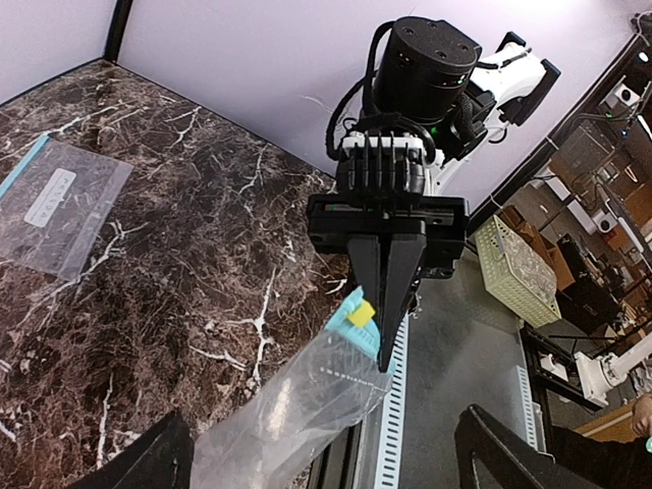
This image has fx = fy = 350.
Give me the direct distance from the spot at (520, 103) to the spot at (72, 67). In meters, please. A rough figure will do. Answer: 0.89 meters
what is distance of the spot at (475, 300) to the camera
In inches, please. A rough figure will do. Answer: 29 inches
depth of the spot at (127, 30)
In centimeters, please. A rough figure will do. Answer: 66 centimeters
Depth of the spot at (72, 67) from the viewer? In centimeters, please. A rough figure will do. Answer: 59 centimeters
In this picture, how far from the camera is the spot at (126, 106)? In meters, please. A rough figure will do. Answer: 0.58 meters
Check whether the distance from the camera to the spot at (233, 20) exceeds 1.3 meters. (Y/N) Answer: N
